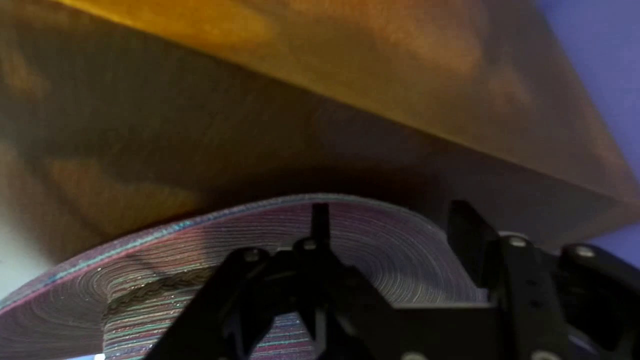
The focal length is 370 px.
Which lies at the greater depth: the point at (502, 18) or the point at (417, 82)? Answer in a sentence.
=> Of the point at (502, 18) and the point at (417, 82), the one with the larger depth is the point at (502, 18).
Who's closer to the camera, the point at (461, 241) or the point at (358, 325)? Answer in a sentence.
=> Between the point at (358, 325) and the point at (461, 241), the nearer to the camera turns out to be the point at (358, 325).
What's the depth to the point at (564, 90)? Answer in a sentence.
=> The range from the camera to the point at (564, 90) is 27.8 cm.
